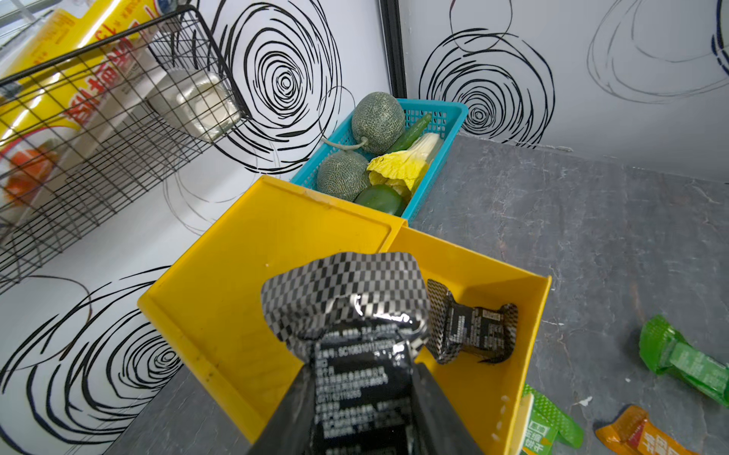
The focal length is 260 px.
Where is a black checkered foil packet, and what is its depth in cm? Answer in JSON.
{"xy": [347, 286], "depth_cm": 9.2}
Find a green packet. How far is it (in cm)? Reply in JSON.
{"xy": [550, 427], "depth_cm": 27.7}
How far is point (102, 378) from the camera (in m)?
0.388
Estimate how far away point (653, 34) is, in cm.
38.9
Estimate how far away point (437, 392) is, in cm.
7.5
